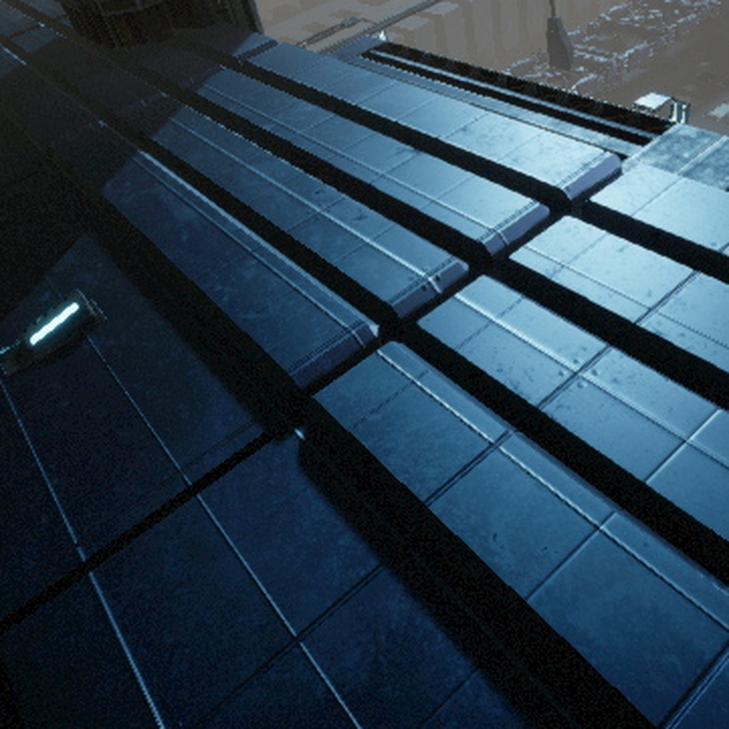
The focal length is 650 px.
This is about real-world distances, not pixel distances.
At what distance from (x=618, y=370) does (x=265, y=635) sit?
2564 mm

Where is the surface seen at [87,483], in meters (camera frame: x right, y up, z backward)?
(-1.88, -0.81, -4.59)

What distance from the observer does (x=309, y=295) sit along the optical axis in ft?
16.8

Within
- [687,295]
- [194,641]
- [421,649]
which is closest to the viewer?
[421,649]

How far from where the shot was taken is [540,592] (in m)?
3.15

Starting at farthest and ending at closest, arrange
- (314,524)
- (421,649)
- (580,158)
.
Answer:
(580,158)
(314,524)
(421,649)

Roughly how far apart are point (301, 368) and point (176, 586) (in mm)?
1582

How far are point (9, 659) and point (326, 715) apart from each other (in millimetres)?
1909

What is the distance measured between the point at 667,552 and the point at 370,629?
1.56 meters

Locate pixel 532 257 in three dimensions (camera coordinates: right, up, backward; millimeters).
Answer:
(1293, 823, -4843)

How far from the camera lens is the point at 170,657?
3.61m

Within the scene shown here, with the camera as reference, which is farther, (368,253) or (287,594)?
(368,253)

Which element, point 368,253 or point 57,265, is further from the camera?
point 57,265

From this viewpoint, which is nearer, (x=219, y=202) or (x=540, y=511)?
(x=540, y=511)

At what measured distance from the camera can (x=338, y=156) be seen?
6575 millimetres

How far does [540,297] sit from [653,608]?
2394mm

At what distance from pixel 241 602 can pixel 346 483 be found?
903 millimetres

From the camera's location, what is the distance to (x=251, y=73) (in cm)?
892

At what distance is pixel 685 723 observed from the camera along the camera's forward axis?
2.65m

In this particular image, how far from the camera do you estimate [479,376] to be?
13.8 feet

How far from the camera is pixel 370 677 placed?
329 cm

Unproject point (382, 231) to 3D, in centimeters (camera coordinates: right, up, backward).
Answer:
(17, 115, -550)

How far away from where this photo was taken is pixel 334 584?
3664mm
